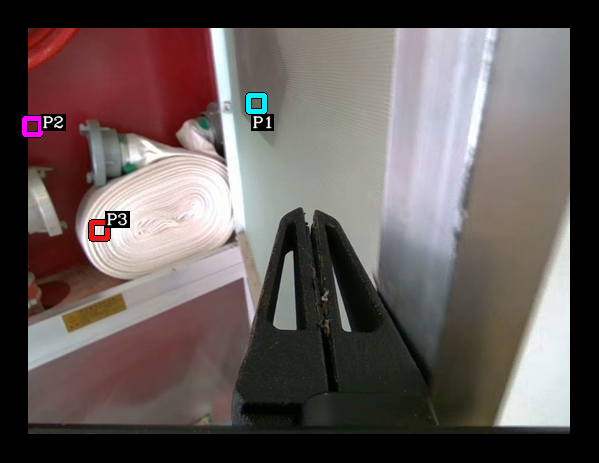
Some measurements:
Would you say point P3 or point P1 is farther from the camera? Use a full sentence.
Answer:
Measured from the camera, the farther of point P3 and point P1 is point P3.
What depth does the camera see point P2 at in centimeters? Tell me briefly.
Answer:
The scene depth at point P2 is 57.3 centimetres.
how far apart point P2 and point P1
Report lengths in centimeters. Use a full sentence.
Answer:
A string stretched from point P2 to point P1 would measure 39.0 centimetres.
